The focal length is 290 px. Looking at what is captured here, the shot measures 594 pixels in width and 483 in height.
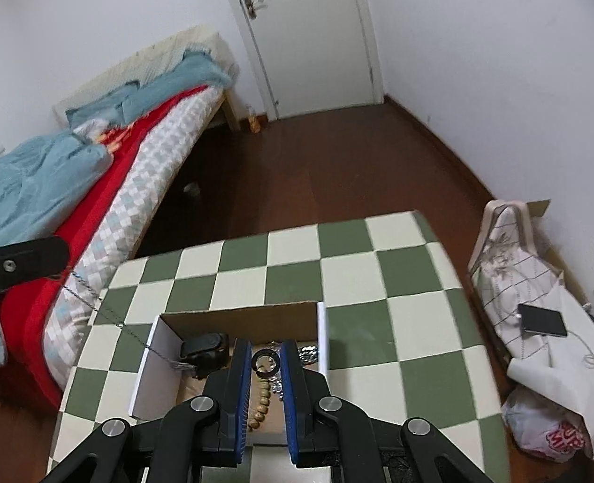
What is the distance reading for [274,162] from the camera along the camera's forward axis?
5.323 ft

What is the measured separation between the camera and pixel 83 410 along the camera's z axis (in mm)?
266

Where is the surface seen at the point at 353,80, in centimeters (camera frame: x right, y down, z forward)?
(45.7, -124.3, 196.5)

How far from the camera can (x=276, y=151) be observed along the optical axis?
5.683ft

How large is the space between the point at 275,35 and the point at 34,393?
2.316 metres

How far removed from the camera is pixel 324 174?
1.426m

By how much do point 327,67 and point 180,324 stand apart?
2.163 metres

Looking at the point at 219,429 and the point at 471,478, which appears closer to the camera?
the point at 471,478

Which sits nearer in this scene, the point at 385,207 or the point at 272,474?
the point at 272,474

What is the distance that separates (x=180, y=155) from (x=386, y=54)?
1.635m

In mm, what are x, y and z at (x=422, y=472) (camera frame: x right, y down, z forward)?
(29, 48, 43)

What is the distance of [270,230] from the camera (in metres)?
1.182

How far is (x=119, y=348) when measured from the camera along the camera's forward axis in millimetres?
340

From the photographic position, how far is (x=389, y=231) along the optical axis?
0.412 m

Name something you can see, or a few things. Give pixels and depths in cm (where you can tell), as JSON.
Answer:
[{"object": "box", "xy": [154, 368], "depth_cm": 25.0}, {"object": "silver chain", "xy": [112, 318]}, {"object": "phone", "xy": [542, 320]}, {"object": "wooden bead bracelet", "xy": [259, 405]}, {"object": "checked bag", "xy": [507, 254], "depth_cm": 60.6}, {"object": "black ring", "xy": [266, 362]}]

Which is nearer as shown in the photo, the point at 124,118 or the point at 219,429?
the point at 219,429

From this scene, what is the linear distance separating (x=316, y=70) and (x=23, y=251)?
2251 mm

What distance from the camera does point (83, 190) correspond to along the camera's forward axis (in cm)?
66.7
